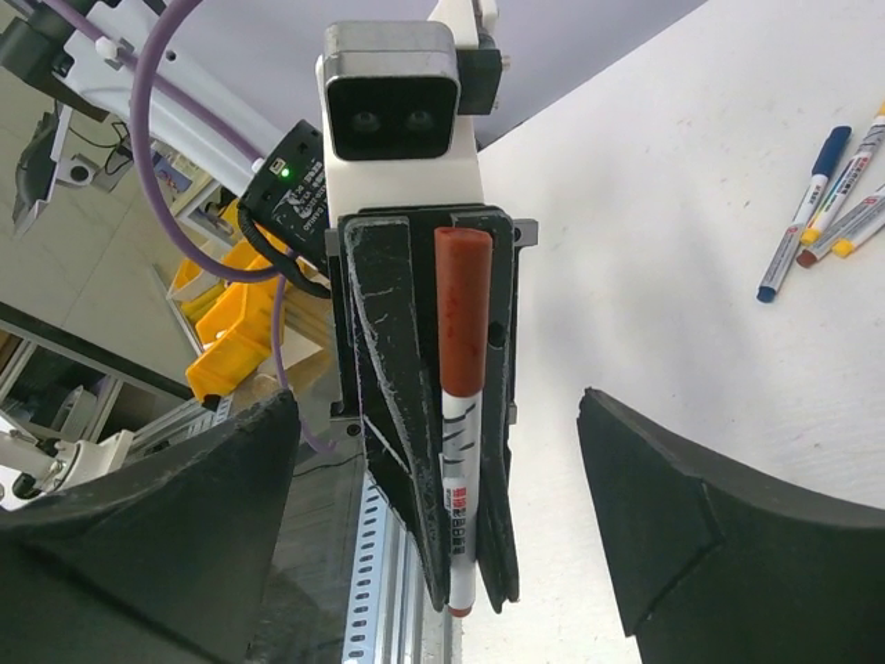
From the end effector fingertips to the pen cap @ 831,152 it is 379 mm.
